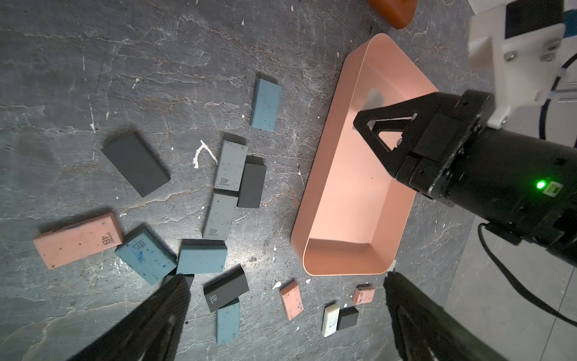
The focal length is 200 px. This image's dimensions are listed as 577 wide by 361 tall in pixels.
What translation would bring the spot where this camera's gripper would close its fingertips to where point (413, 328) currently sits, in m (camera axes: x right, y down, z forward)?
(0.049, 0.006, -0.017)

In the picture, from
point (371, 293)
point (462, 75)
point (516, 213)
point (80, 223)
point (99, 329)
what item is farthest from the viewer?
point (462, 75)

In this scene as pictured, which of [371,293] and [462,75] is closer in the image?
[371,293]

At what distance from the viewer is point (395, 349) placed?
47.2 centimetres

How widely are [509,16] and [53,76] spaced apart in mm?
299

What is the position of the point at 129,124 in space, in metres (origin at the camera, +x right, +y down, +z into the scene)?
(-0.125, -0.036, 0.161)

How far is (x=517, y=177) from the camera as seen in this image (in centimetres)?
11.3

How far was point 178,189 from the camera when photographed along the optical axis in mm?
186

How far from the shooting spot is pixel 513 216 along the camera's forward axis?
118 mm

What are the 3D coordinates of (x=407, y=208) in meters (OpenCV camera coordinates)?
(0.184, 0.051, 0.309)

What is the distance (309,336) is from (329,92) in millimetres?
337

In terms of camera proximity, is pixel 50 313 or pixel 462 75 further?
pixel 462 75

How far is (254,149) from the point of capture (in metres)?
0.215

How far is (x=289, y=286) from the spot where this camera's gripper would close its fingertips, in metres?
0.196

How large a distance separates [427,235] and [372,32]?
1.324ft

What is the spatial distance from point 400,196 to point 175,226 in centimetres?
31.1

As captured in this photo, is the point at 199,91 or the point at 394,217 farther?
the point at 394,217

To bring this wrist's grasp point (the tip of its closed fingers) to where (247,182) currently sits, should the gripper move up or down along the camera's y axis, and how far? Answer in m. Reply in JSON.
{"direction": "up", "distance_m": 0.042}

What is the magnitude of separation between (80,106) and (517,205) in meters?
0.288

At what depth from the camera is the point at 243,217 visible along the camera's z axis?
22.2cm

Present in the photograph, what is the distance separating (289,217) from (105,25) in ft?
0.751

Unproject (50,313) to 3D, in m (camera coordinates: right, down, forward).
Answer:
(-0.186, 0.104, 0.158)

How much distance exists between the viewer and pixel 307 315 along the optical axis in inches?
11.89

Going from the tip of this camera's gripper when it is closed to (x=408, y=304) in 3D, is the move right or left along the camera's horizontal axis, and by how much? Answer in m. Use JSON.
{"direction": "right", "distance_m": 0.047}

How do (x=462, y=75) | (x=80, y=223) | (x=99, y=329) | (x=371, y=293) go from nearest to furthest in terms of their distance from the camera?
(x=80, y=223)
(x=99, y=329)
(x=371, y=293)
(x=462, y=75)

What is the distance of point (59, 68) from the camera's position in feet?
0.448

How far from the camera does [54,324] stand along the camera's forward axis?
16.1 centimetres
